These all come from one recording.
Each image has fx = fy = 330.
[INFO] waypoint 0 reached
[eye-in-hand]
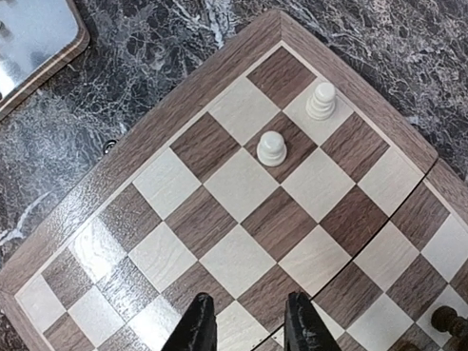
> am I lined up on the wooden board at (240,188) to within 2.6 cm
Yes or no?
yes
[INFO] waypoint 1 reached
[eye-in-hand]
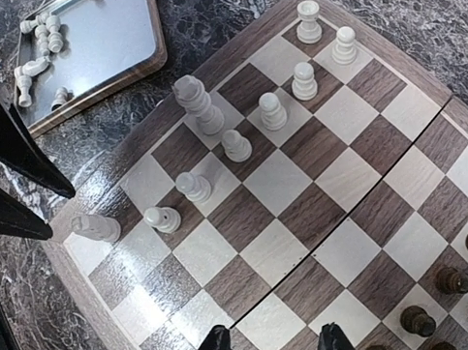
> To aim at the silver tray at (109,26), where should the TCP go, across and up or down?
left 16 cm, then up 10 cm
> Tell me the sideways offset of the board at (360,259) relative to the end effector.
right 5 cm
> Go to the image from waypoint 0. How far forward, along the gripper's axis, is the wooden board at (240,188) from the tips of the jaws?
9 cm
